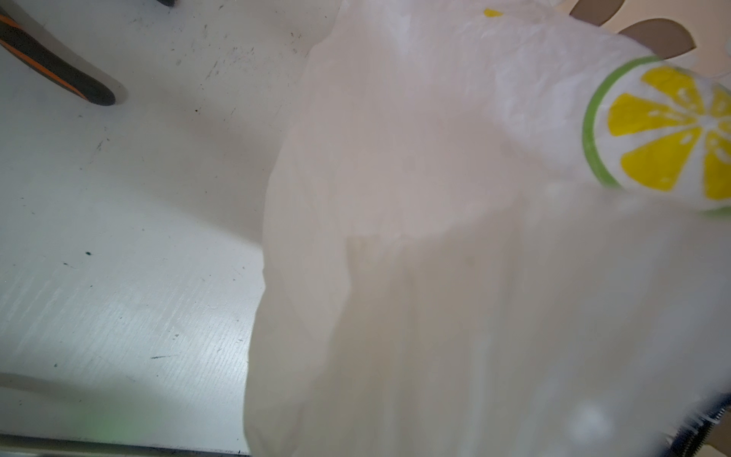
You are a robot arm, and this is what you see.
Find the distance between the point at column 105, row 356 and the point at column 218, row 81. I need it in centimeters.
About 20.8 cm, straight-line.

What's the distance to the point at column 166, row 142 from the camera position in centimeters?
Somewhere near 19.2 cm.

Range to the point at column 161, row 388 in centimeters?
Depth: 19.4 cm.

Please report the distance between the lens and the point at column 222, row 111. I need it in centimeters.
The point at column 222, row 111 sits about 20.8 cm away.

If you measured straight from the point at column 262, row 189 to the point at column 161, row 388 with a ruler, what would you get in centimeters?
16.4 cm or so.

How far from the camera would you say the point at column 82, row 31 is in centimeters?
Somewhere near 16.9 cm.

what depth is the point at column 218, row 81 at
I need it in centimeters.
Depth: 20.7 cm.

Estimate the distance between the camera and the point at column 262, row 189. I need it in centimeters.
It's 22.5 cm away.

